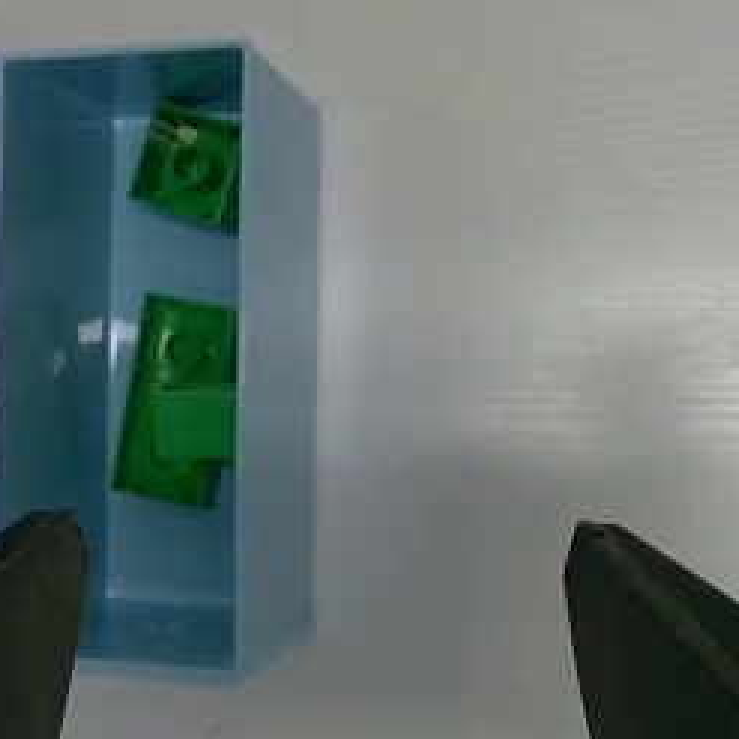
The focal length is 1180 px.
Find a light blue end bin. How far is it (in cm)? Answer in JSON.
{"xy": [201, 590], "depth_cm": 37.7}
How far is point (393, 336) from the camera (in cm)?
36.6
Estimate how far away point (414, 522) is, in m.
0.36
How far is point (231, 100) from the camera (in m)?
0.36
